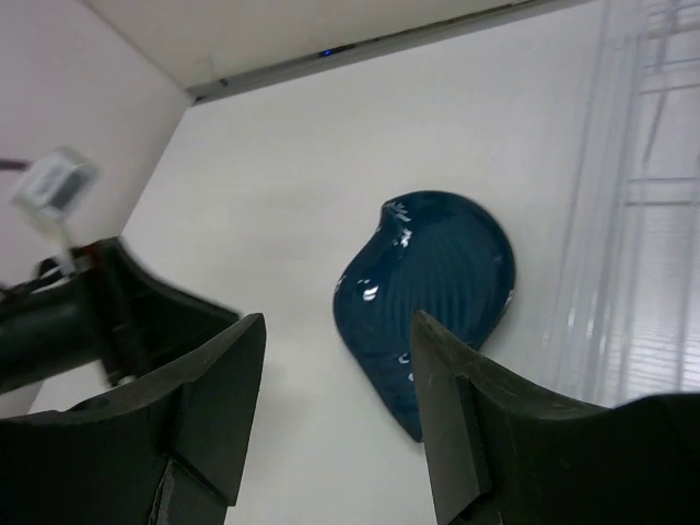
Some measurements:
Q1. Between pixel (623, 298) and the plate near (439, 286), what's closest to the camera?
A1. I'd say pixel (623, 298).

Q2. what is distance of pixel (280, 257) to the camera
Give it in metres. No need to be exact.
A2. Approximately 0.51 meters.

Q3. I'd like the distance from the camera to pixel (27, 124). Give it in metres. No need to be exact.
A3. Looks like 0.68 meters.

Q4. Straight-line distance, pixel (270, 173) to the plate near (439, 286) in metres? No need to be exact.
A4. Close to 0.33 meters.

